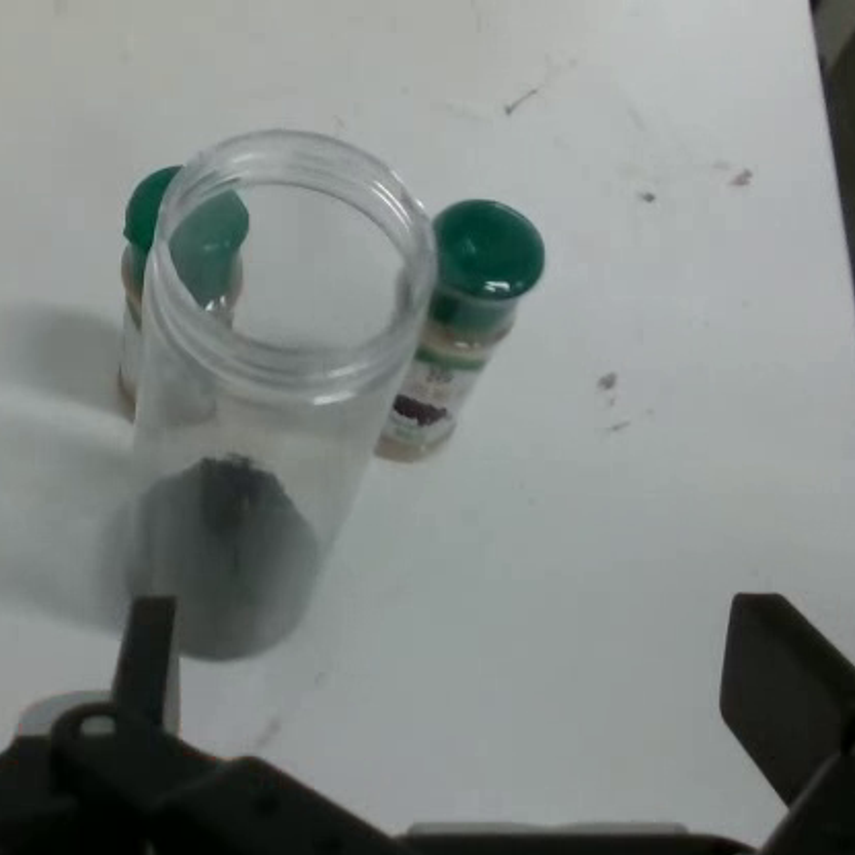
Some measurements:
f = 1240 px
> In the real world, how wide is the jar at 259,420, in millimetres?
Something like 58 millimetres.
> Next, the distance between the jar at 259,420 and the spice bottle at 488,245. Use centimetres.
Approximately 13.2 centimetres.
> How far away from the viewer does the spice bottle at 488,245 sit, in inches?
Somewhere near 14.7 inches.
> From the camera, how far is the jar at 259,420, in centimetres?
The jar at 259,420 sits about 27.7 centimetres away.
